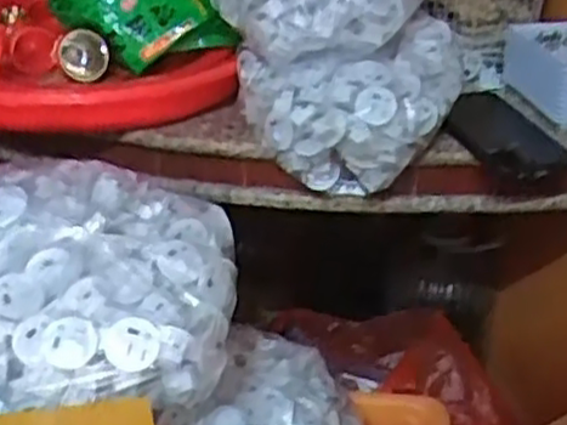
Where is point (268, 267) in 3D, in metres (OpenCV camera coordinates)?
(-0.019, 0.076, 1.162)

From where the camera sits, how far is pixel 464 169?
0.756 m

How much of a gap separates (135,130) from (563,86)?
401mm

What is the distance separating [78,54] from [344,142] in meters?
0.267

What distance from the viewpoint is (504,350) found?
1.163m

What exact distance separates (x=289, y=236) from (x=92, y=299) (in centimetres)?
55.2

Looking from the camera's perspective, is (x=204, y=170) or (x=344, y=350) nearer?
(x=204, y=170)

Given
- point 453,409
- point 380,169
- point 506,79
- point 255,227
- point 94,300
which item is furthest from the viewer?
point 255,227

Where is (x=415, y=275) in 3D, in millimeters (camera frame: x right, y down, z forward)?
(184, 87, 1171)

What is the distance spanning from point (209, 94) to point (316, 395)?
0.926 feet

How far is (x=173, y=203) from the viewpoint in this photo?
2.083 ft

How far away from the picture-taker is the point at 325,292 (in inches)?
47.49

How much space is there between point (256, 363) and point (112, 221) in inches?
8.09

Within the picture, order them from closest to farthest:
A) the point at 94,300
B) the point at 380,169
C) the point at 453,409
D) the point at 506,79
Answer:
the point at 94,300 < the point at 380,169 < the point at 506,79 < the point at 453,409

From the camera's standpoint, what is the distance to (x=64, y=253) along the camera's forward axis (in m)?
0.576

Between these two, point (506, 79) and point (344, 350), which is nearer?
point (506, 79)

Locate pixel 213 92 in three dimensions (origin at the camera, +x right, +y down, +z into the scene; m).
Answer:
(-0.062, -0.106, 0.762)

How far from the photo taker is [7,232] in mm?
579

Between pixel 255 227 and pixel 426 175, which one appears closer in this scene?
pixel 426 175

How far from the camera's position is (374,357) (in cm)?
108.4

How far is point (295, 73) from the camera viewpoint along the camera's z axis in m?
0.705

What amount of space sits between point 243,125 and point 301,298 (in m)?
0.496

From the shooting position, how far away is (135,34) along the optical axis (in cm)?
77.2
